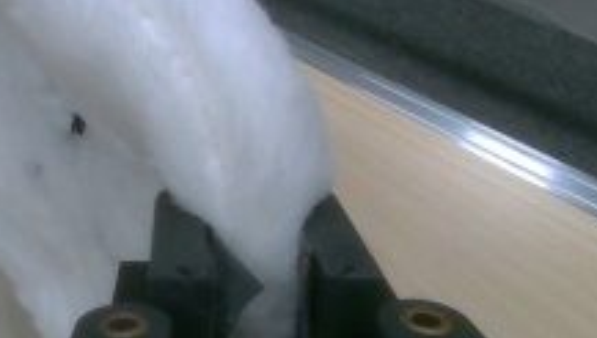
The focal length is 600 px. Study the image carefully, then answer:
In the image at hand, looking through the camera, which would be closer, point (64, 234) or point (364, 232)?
point (64, 234)

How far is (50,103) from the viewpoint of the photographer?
126 mm

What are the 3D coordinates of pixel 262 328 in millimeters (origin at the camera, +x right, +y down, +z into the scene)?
(-6, 24, 90)

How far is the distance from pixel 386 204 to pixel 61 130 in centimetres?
26.2

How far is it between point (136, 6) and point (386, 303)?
2.15 inches

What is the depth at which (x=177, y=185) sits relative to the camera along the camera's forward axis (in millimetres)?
90

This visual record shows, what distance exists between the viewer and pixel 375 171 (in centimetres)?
37.9

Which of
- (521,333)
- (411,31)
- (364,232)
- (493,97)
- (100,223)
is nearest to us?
(100,223)

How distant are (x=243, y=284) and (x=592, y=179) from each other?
1.28 m

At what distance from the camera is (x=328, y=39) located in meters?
1.46

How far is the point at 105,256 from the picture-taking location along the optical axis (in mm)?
119

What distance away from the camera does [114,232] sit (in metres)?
0.12

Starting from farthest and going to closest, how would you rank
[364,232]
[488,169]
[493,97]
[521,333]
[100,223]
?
[493,97] > [488,169] > [364,232] > [521,333] > [100,223]

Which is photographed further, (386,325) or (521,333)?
(521,333)

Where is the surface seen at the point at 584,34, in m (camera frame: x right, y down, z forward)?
(0.634, -0.303, 1.502)

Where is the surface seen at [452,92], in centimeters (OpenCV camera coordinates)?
(32.3, -16.5, 137.7)

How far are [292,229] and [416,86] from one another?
132.5cm

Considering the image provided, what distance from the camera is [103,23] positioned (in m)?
0.09

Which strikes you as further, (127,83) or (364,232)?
(364,232)

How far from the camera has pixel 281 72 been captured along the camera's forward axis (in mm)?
93

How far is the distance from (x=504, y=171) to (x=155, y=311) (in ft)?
1.16

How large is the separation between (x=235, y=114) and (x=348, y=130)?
1.023 ft

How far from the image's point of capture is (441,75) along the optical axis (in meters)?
1.41
